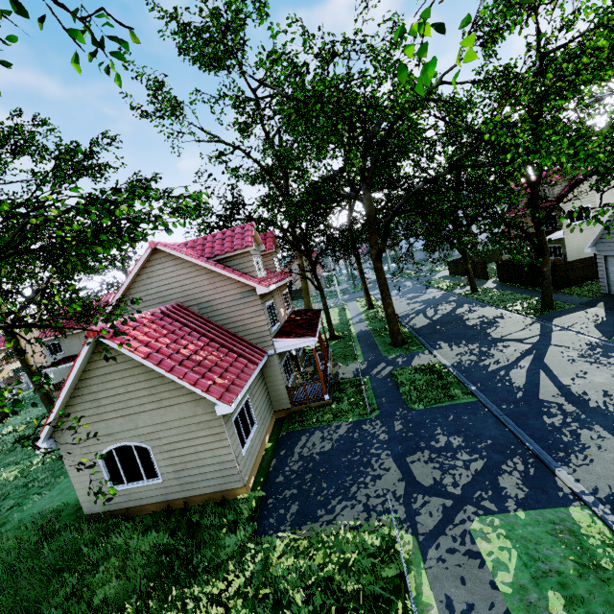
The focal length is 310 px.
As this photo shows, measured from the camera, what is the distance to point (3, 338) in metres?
53.1

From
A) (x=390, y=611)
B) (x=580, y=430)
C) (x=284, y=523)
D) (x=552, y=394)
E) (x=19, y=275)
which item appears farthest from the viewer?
(x=19, y=275)

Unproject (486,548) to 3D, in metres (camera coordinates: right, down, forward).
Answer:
(3.95, 5.29, 6.73)

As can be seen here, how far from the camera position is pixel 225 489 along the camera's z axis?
10211 mm

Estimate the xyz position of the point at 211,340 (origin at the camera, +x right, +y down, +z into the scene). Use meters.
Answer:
(-3.97, 1.38, 12.77)

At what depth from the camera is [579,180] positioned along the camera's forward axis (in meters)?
16.9

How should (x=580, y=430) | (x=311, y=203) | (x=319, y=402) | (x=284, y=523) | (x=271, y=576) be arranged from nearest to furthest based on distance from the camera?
(x=271, y=576) → (x=284, y=523) → (x=580, y=430) → (x=319, y=402) → (x=311, y=203)

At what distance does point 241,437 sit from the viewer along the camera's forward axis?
10.8m

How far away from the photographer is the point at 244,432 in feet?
36.7

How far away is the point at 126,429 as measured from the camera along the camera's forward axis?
1012cm

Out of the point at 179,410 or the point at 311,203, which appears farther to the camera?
the point at 311,203

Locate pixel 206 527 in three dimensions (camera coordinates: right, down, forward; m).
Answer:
(-3.09, 6.80, 9.48)

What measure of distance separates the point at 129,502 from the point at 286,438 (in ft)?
19.3

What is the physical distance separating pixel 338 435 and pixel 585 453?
7589mm

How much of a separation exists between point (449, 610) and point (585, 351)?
13.5 metres

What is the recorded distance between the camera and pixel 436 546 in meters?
7.05

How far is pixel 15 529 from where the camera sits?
11.7m

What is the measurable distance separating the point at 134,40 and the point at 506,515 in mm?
11214

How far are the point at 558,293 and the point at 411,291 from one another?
18824mm

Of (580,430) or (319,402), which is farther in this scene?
(319,402)

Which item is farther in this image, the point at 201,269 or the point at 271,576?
the point at 201,269

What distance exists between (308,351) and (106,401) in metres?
16.2

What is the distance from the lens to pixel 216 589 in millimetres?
7082
